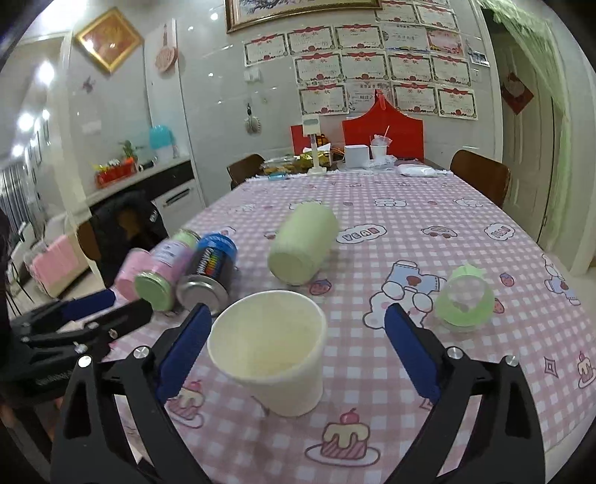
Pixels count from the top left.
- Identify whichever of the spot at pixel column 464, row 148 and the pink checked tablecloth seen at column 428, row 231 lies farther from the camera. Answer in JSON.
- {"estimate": "spot at pixel column 464, row 148"}
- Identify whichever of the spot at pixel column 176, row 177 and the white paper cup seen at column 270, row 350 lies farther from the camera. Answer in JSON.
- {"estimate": "spot at pixel column 176, row 177"}
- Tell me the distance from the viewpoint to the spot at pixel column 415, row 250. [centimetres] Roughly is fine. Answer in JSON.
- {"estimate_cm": 33}
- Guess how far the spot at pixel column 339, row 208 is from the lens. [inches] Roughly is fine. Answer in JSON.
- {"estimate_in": 20}
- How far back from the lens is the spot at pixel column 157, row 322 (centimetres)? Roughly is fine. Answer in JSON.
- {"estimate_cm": 26}
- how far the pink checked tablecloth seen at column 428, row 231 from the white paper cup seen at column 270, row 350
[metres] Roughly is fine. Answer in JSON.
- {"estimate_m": 0.35}
